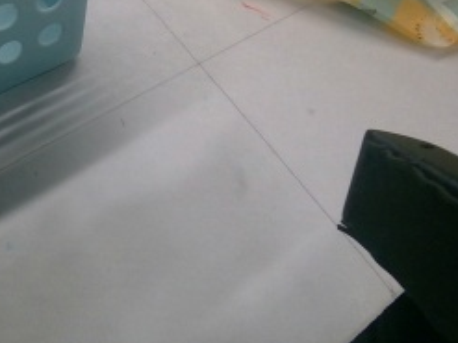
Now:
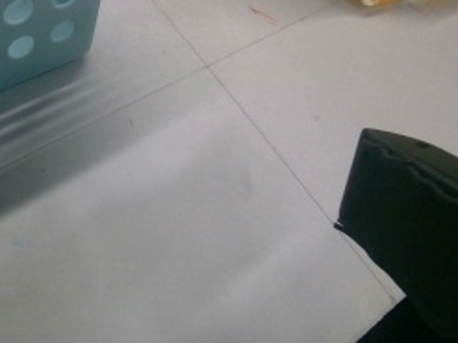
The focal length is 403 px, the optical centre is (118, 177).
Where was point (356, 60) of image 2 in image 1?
[352, 51]
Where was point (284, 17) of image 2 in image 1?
[277, 11]
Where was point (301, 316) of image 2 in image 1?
[299, 312]
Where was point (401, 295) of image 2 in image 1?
[402, 288]
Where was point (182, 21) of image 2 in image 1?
[173, 19]
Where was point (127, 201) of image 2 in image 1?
[120, 201]
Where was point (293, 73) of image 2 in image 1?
[287, 67]
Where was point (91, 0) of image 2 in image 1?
[77, 3]
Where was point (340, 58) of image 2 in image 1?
[335, 50]
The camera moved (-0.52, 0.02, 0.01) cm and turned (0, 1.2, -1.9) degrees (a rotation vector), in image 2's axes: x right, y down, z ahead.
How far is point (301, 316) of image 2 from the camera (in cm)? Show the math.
Same point in image 1: (299, 312)
Lens distortion: small
Without the rotation = (299, 312) rotated by (0, -1.2, 1.9) degrees = (284, 317)
Disparity in x = 284 − 301 = -17 px
Pixels from centre = 284 − 118 = 166 px
Depth = (focal length × move right − pixels from centre × move ahead) / disparity = (403 × (-0.52) − 166 × 0.01) / (-17) = (-209.56 − 1.66) / (-17) = -211.22 / (-17) = 12.4 cm
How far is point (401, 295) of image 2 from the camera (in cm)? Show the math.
Same point in image 1: (402, 288)
Lens distortion: small
Without the rotation = (402, 288) rotated by (0, -1.2, 1.9) degrees = (386, 296)
Disparity in x = 386 − 401 = -15 px
Pixels from centre = 386 − 118 = 268 px
Depth = (focal length × move right − pixels from centre × move ahead) / disparity = (403 × (-0.52) − 268 × 0.01) / (-15) = (-209.56 − 2.68) / (-15) = -212.24 / (-15) = 14.1 cm
